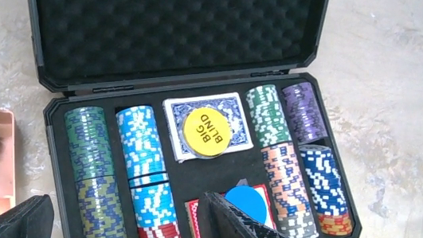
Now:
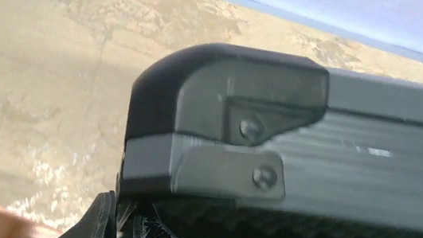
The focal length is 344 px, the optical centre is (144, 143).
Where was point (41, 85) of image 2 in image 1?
out of view
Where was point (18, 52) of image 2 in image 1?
out of view
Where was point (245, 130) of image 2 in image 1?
out of view
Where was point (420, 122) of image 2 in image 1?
out of view
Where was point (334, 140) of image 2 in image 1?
out of view
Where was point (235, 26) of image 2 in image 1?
out of view
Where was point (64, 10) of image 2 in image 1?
out of view
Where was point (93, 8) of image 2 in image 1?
out of view
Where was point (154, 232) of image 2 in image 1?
on the gripper
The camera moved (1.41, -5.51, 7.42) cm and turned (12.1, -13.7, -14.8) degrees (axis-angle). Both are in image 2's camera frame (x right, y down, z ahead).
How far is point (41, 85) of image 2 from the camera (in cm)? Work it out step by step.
Match in image 1: out of view, so can't triangulate
Depth ≈ 37.2 cm
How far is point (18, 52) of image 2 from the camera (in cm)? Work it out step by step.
Match in image 1: out of view, so can't triangulate
Depth ≈ 38.4 cm
